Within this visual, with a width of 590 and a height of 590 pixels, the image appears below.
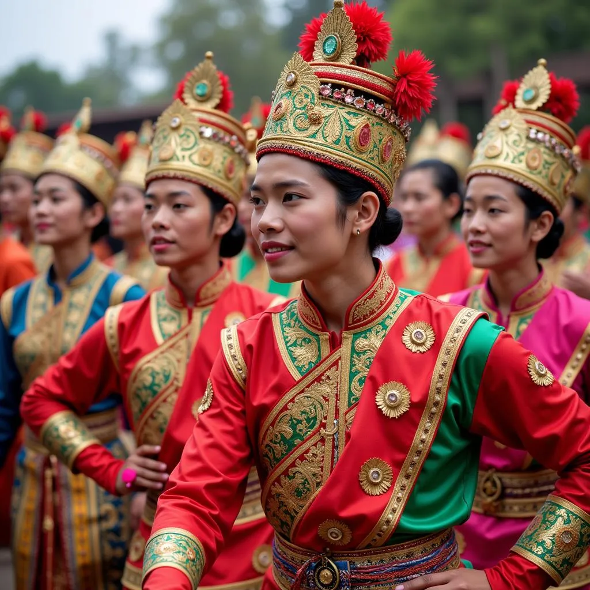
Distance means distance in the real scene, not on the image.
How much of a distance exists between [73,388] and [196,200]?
90cm

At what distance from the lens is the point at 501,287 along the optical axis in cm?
338

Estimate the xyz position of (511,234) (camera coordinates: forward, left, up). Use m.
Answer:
(3.30, -0.85, 0.23)

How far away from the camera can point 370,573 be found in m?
2.15

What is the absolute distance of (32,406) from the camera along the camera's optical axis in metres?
3.37

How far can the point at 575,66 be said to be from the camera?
16.5 meters

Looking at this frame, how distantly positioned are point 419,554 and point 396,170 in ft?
3.47

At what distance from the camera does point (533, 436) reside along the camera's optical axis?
215cm

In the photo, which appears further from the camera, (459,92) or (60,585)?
(459,92)

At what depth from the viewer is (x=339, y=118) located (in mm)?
2268

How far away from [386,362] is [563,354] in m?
1.10

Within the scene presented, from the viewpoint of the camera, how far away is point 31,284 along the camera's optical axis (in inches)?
173

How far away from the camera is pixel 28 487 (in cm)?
412

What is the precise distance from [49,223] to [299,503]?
2748 millimetres

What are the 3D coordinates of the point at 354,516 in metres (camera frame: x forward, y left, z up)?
(2.10, -0.15, -0.55)

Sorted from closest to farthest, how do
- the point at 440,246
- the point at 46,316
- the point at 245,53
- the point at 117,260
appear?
the point at 46,316 → the point at 440,246 → the point at 117,260 → the point at 245,53

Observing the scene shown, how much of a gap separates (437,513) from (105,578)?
2.24m

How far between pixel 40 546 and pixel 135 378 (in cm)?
125

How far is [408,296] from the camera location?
2.36 meters

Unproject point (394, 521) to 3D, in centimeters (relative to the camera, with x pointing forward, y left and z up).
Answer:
(212, -25, -57)

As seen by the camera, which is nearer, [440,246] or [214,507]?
[214,507]

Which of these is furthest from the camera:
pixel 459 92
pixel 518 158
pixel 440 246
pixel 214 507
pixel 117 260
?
pixel 459 92

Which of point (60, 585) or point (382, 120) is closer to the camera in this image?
point (382, 120)
